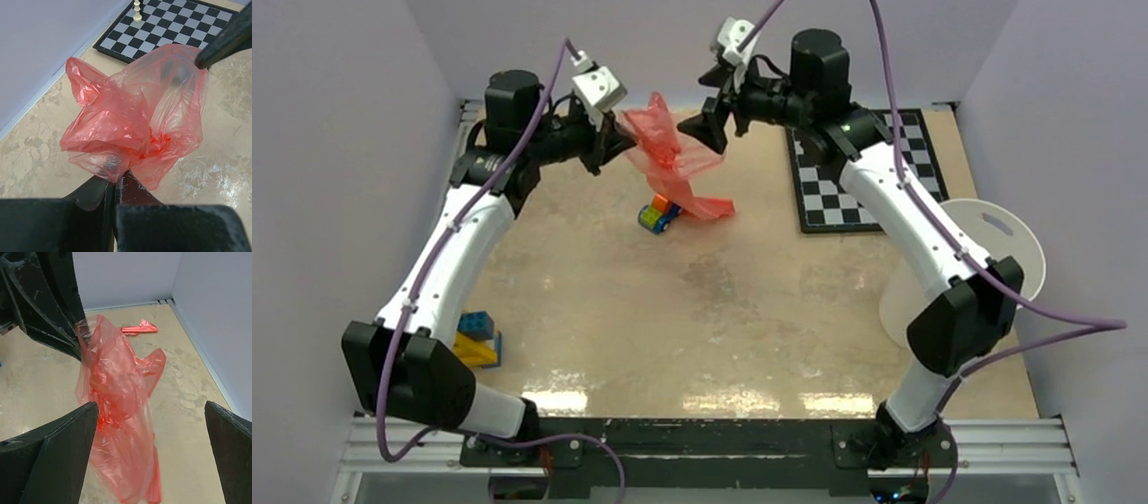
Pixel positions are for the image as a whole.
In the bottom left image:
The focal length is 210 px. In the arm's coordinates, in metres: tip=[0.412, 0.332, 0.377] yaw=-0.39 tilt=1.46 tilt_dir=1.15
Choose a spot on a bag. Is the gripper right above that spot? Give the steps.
Bag: pixel (117, 394)
Spot straight below the gripper: (119, 479)
Offset right in the image ≈ -0.025 m
Offset up in the image ≈ 0.026 m
Image right, in the arm's axes = (cos(yaw), sin(yaw)) = (cos(-0.39), sin(-0.39)) = (0.925, -0.380)
Image up, in the arm's axes = (-sin(yaw), cos(yaw)) = (0.380, 0.925)
Move = offset right × image right + offset up × image up = -0.025 × (0.925, -0.380) + 0.026 × (0.380, 0.925) = (-0.013, 0.034) m
New position = tip + move = (0.412, 0.332) + (-0.013, 0.034) = (0.399, 0.366) m
Length of the move = √((-0.013)² + 0.034²) = 0.036 m
Lined up (within 0.02 m)? 0.036 ≥ 0.02, so no
